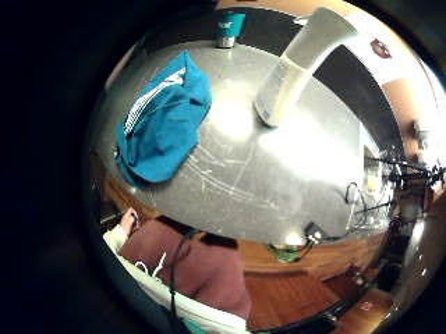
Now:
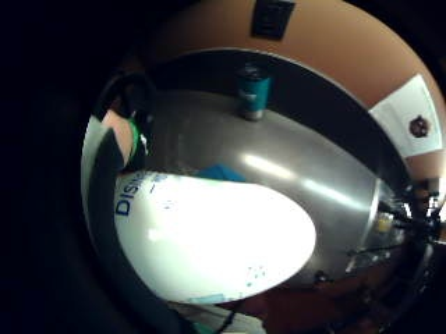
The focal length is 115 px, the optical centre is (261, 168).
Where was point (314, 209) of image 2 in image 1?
hidden
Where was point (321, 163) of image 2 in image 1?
hidden
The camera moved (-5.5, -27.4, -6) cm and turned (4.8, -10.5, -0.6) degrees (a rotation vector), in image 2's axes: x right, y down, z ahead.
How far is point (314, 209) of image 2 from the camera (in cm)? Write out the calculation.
In image 1: hidden, so can't triangulate
Estimated depth ~ 33.1 cm
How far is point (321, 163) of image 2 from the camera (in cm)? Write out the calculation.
In image 1: hidden, so can't triangulate
Estimated depth ~ 35.8 cm
